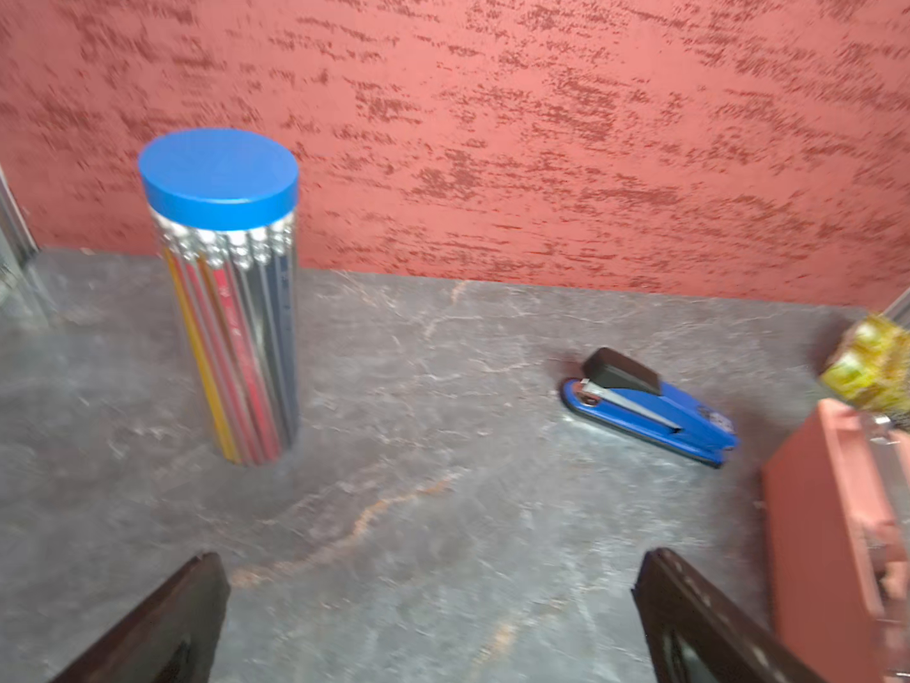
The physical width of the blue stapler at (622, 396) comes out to 5.7 cm.
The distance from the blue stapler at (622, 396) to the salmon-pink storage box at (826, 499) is 15.2 cm.
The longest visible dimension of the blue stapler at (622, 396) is 14.4 cm.
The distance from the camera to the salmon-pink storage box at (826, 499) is 31.3 cm.
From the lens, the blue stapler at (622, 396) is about 39.7 cm away.
